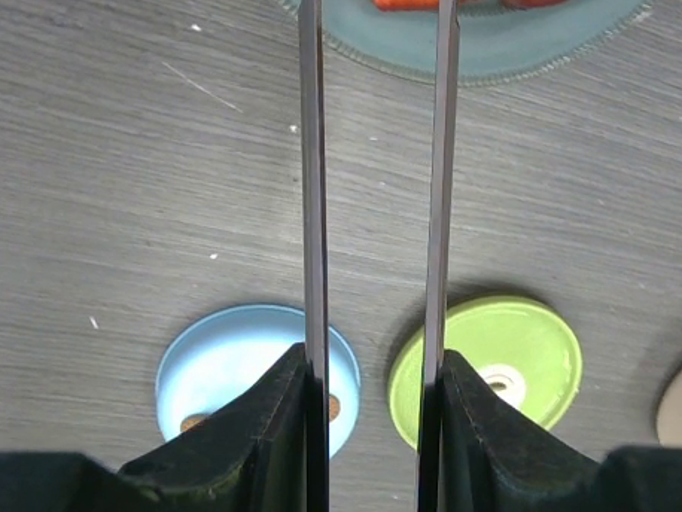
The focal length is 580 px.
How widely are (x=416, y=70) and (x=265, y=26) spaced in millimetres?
64

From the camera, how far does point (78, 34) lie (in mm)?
240

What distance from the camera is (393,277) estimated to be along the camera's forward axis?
305 mm

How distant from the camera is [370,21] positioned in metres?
0.23

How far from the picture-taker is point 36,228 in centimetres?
27.1

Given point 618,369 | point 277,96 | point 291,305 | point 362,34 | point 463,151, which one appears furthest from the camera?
point 618,369

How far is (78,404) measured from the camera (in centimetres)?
31.3

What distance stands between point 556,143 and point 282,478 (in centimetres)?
23.8

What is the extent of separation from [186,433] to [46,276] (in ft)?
0.73

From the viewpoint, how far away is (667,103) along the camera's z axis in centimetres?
28.2

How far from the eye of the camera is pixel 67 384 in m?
0.31

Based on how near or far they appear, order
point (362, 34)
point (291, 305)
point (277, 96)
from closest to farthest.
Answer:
point (362, 34) < point (277, 96) < point (291, 305)

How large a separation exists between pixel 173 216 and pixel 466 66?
0.15 m

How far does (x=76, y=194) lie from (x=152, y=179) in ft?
0.11

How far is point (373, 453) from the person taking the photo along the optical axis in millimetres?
357

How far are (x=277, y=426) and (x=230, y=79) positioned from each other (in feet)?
0.63

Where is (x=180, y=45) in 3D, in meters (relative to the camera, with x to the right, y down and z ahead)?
(-0.065, -0.085, 0.246)

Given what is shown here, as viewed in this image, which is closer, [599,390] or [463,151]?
[463,151]

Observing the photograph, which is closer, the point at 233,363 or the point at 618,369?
the point at 233,363

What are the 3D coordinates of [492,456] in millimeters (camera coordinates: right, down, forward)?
(21, 27, 77)

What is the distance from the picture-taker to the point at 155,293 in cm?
29.2

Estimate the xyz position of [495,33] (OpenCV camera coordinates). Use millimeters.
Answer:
(63, -91, 240)
